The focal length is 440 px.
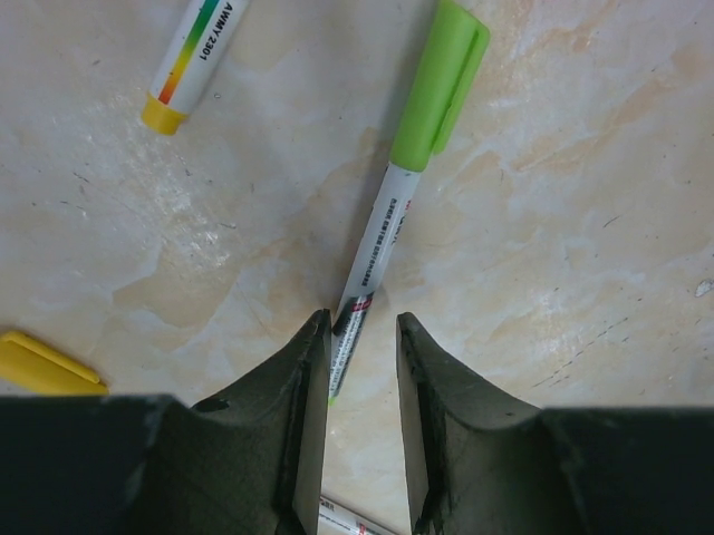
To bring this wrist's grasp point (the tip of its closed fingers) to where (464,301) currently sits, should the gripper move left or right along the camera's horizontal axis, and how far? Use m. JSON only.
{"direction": "right", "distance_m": 0.037}

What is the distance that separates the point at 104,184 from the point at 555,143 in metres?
0.133

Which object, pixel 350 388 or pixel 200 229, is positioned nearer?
pixel 200 229

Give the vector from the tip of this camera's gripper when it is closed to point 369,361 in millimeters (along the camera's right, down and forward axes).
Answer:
(2, 18, 23)

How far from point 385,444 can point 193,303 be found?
0.112 meters

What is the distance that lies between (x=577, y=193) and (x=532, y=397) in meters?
0.101

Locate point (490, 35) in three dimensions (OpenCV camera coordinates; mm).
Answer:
(33, -61, 113)

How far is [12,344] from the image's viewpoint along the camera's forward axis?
5.54 inches

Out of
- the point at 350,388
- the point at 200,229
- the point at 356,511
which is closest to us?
the point at 200,229

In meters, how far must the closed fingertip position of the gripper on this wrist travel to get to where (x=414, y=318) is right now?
0.021

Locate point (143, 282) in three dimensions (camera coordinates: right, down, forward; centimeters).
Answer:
(-7.1, 0.5, 14.1)

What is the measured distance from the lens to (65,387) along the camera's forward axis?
150mm

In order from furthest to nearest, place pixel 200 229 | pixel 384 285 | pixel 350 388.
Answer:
pixel 350 388 > pixel 384 285 > pixel 200 229

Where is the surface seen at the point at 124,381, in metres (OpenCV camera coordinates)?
(-0.090, 0.043, 0.163)

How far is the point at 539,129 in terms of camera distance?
0.129 m

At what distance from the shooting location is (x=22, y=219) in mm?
124

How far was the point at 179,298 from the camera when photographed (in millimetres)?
145

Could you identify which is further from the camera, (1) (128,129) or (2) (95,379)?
(2) (95,379)

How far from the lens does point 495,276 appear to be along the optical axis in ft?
0.515

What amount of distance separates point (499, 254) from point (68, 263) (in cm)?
14.0

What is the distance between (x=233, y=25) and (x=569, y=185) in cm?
10.9

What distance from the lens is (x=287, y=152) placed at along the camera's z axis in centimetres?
12.4

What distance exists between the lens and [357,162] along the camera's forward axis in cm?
12.8

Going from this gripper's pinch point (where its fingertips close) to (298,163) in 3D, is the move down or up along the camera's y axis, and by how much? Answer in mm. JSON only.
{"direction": "up", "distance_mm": 49}

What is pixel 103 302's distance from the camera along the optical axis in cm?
14.3

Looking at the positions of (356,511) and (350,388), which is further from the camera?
(356,511)
